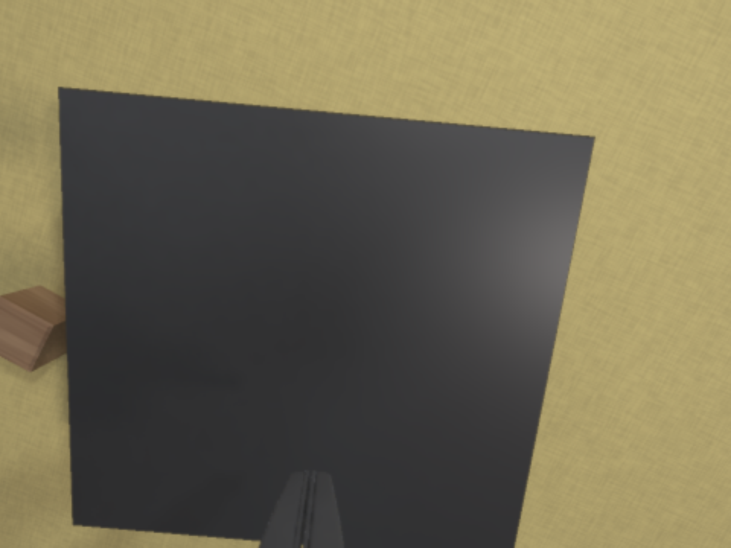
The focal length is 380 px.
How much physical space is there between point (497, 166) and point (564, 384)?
16.5 cm

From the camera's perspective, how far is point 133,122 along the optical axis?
0.448 feet

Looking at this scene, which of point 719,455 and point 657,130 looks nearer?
point 657,130

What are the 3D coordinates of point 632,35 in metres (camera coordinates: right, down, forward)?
(0.141, -0.127, 0.216)

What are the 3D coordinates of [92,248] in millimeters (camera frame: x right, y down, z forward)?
(-108, -10, 143)

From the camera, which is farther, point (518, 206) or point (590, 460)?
point (590, 460)

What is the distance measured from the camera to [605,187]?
0.753 ft

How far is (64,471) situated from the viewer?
0.779 ft

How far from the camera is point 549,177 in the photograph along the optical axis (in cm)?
15.1

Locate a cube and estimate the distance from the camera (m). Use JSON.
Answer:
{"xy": [26, 328], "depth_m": 0.189}

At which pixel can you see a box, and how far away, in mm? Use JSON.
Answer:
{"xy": [308, 314], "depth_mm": 154}

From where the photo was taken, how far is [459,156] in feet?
0.483

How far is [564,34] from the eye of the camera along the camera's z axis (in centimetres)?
21.4

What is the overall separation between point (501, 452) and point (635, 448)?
5.87 inches

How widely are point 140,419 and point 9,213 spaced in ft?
0.512

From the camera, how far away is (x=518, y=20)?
0.211m

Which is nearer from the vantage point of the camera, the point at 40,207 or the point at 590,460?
the point at 40,207

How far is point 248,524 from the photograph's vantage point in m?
0.168

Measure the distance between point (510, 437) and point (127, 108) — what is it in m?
0.201
